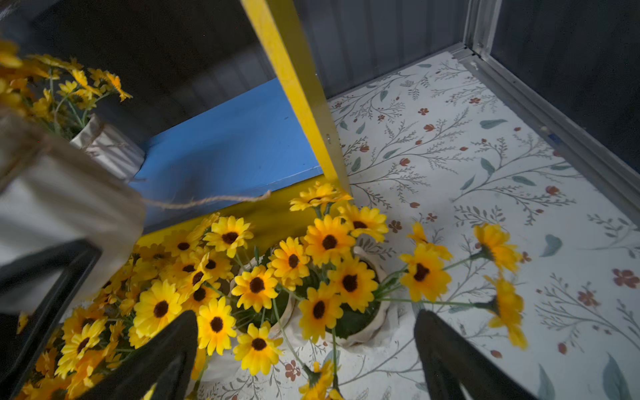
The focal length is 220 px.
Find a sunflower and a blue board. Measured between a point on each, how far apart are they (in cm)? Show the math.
Sunflower: pixel (256, 284), depth ≈ 19.2 cm
Blue board: pixel (238, 150), depth ≈ 28.3 cm
Offset in the image plane ≈ 13.1 cm
Depth offset = 28.3 - 19.2 = 9.1 cm
Straight-line distance = √(offset in the image plane² + depth offset²) = √(13.1² + 9.1²) = 16.0 cm
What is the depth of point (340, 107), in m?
0.49
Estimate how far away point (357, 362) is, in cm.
24.3
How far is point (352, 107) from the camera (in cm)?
46.9
